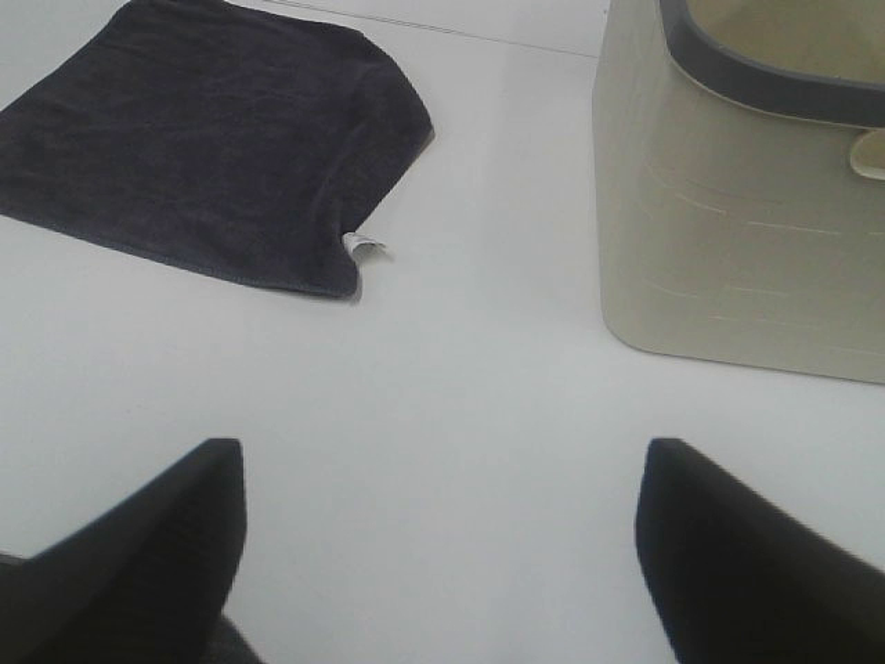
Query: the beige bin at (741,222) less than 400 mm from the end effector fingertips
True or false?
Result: True
